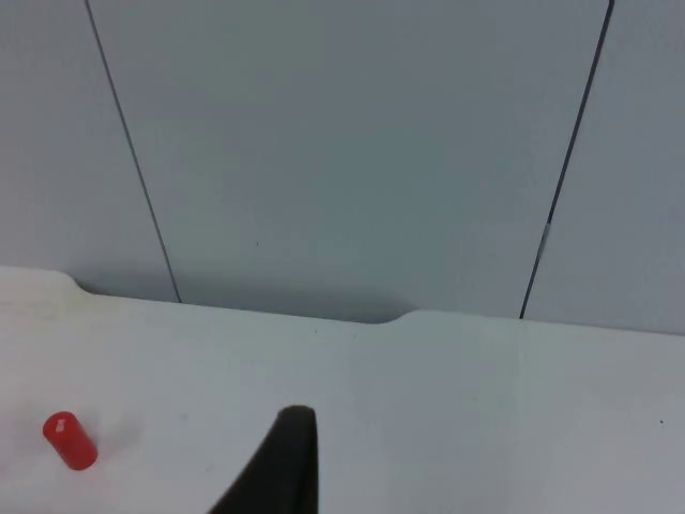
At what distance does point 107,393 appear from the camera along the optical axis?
0.685 metres

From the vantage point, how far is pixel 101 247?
757 mm

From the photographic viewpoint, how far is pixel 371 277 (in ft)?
2.383

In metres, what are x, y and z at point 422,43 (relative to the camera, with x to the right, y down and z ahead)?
(0.063, -0.181, 0.511)

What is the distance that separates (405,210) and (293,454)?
56.0 centimetres

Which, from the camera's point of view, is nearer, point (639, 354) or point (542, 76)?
point (542, 76)

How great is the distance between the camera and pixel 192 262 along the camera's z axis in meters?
0.752

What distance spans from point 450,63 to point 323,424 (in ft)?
1.179

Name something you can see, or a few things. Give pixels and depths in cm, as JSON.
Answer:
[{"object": "red cylinder", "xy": [70, 439], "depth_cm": 58.9}, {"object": "grey partition wall", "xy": [353, 150], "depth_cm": 59.7}]

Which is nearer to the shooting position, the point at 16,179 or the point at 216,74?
the point at 216,74

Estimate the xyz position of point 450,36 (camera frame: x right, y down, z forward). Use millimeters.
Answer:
(83, -183, 503)

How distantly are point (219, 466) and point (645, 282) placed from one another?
18.19 inches

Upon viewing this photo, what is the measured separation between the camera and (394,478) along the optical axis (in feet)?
2.003

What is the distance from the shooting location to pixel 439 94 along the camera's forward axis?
54.2 cm

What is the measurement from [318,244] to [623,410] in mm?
352

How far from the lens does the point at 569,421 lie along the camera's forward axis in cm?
65.1

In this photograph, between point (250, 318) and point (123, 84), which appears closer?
point (123, 84)

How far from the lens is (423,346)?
72.2 cm
